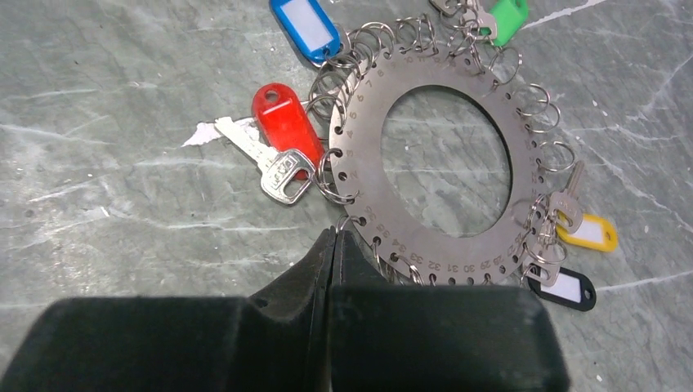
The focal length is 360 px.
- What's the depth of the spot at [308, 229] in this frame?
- Around 16.8 cm.
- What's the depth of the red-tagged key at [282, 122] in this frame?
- Around 16.8 cm.
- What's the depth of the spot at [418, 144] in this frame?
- Around 19.6 cm.
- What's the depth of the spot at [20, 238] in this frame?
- Around 13.3 cm.
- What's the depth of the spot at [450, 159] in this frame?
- Around 20.1 cm.
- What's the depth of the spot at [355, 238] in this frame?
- Around 17.3 cm.
